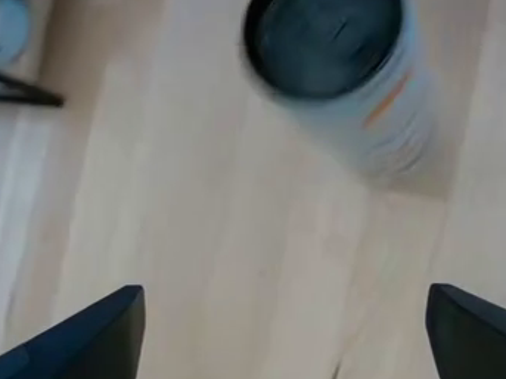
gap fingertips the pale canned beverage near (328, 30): 11.0 cm
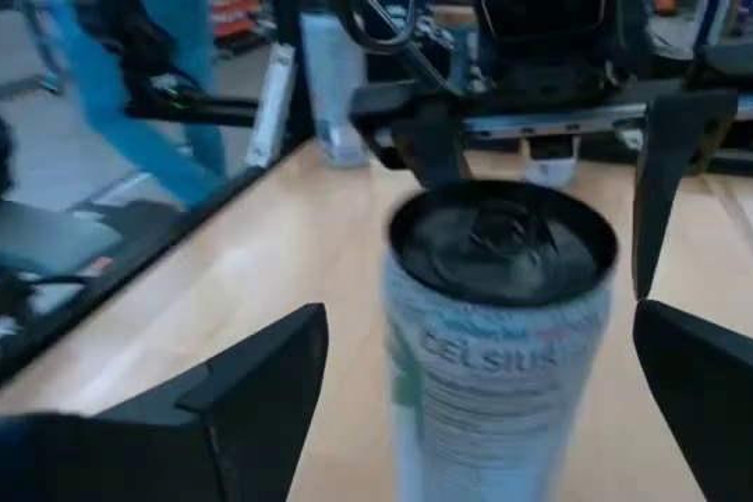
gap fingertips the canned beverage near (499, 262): 2.7 cm
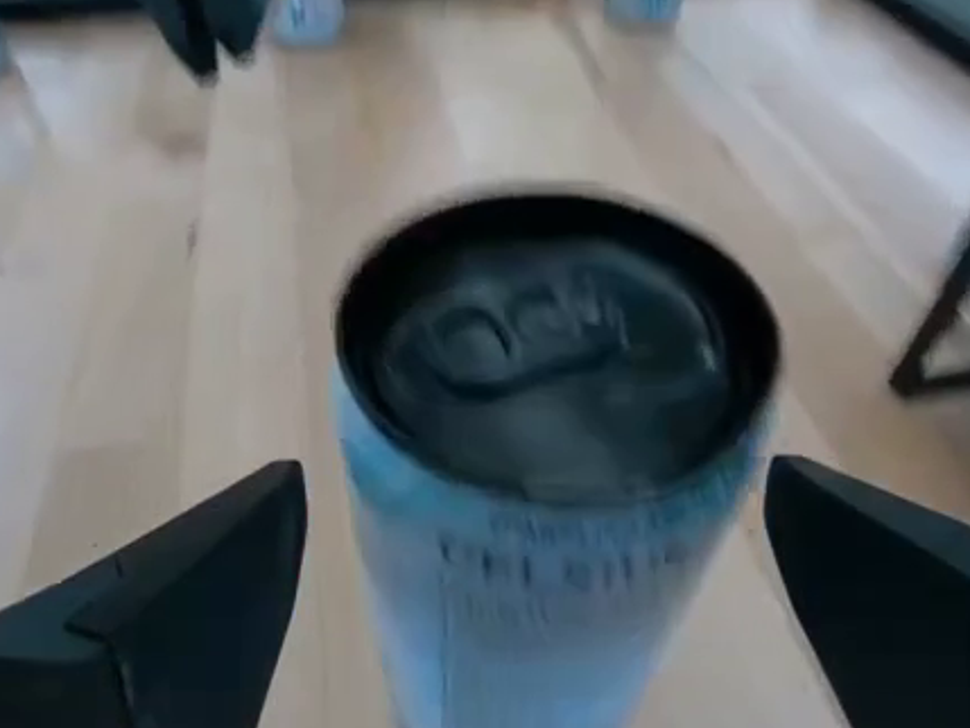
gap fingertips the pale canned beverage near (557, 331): 3.1 cm
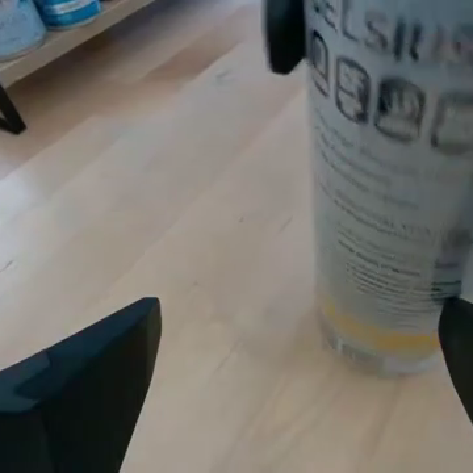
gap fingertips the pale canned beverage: 6.5 cm
